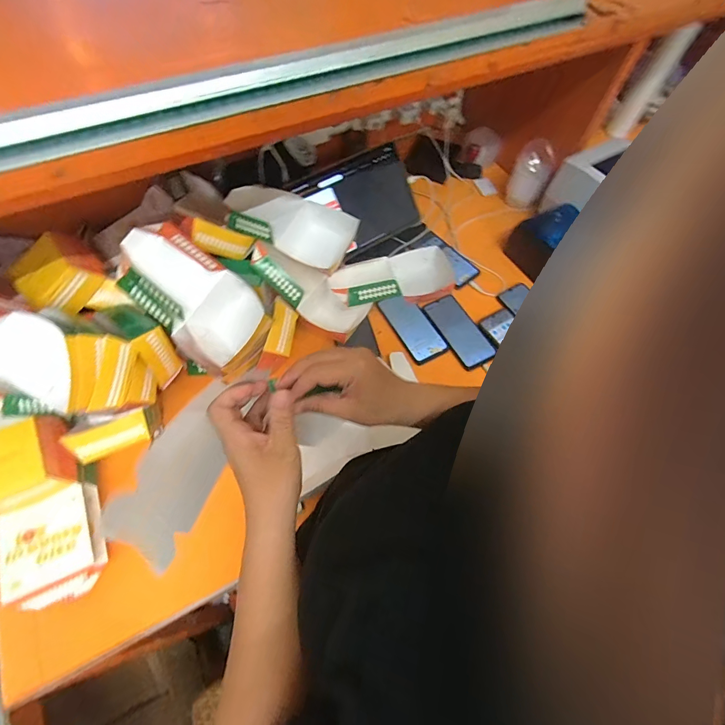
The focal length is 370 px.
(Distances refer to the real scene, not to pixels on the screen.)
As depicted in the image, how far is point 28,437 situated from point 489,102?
1.145 meters

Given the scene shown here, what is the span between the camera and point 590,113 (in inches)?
40.16

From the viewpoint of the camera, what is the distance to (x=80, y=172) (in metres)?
0.377

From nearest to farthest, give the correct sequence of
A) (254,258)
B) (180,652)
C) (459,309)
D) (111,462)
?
(111,462) < (254,258) < (459,309) < (180,652)

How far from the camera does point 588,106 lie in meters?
0.989

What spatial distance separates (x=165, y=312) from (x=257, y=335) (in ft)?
0.462

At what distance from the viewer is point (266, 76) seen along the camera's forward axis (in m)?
0.402

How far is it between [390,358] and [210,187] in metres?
0.494

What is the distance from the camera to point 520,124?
3.347 feet

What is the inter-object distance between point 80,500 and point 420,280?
0.688 meters

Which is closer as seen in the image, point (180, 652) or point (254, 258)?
point (254, 258)

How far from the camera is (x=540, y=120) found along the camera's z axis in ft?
3.337

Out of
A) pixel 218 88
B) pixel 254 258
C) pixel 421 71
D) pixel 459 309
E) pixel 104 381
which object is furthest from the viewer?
pixel 459 309

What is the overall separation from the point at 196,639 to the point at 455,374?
94.2 centimetres

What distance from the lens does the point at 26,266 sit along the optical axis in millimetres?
571

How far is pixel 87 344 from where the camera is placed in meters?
0.473

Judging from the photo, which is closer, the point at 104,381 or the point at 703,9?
the point at 104,381

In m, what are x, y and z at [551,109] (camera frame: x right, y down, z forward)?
(0.492, -0.656, 0.969)

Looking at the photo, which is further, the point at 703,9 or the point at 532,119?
the point at 532,119

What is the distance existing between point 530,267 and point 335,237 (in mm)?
454

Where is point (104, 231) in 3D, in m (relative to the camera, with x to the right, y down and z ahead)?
(-0.487, -0.248, 0.703)

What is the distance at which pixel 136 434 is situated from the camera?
539mm

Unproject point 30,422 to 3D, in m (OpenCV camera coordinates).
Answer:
(-0.449, 0.082, 0.506)
